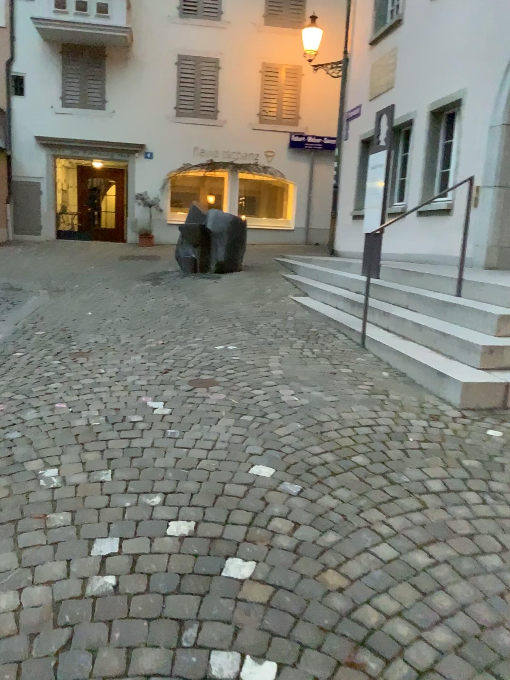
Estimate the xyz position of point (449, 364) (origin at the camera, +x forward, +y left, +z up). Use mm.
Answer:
(3932, -1360, -219)

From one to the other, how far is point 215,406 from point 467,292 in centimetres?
250

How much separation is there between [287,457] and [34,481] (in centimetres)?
118

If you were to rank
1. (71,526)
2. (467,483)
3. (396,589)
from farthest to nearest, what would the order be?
(467,483) → (71,526) → (396,589)

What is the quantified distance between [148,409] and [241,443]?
0.70m

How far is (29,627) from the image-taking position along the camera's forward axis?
166cm

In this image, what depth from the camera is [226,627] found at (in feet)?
5.57

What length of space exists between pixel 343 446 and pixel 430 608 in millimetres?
1198

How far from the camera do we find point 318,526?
224cm

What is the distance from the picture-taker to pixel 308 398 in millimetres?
3652

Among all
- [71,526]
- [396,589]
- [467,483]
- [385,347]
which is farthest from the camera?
[385,347]

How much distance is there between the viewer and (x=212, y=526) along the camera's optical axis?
7.27ft

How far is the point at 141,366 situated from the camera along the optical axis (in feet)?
13.7

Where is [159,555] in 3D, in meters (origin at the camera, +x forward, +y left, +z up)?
(2.02, 0.34, -0.80)

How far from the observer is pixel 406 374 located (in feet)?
13.7

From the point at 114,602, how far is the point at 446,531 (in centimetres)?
128

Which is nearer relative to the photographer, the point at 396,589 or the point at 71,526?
the point at 396,589

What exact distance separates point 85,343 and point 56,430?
187cm

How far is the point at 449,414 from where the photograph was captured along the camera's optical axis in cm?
343

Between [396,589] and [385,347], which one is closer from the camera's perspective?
[396,589]

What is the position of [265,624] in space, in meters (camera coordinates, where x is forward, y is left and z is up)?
(1.72, -0.04, -0.89)

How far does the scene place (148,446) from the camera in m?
2.88
